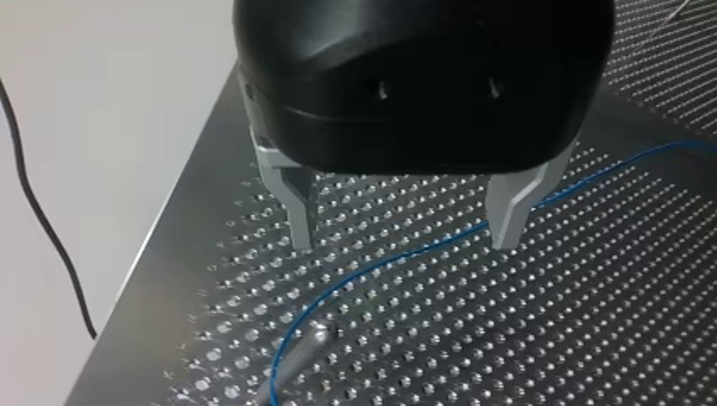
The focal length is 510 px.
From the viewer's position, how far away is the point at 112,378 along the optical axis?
1.062 ft

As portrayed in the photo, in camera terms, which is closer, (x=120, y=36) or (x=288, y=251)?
(x=288, y=251)

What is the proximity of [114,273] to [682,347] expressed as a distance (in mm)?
519

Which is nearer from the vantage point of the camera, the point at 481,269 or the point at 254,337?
the point at 254,337

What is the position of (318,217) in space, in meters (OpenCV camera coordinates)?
(-0.038, -0.001, 0.431)

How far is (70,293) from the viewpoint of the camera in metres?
0.340

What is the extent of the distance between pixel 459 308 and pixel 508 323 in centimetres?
4.8

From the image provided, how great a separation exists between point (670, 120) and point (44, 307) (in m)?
0.745

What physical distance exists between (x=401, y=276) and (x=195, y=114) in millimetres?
226

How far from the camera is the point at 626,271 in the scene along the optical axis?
0.532m

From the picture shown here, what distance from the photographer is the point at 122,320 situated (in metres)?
0.341

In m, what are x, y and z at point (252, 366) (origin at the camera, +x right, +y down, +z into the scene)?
(-0.077, 0.102, 0.357)

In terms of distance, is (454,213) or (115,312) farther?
(454,213)

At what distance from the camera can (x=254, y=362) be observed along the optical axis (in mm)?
358

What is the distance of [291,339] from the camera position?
374 mm

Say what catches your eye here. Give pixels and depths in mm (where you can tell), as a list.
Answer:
- blue cable (406,254)
- post (296,362): 253 mm

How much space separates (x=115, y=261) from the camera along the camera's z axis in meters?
0.362

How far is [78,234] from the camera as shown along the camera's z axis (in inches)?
14.24
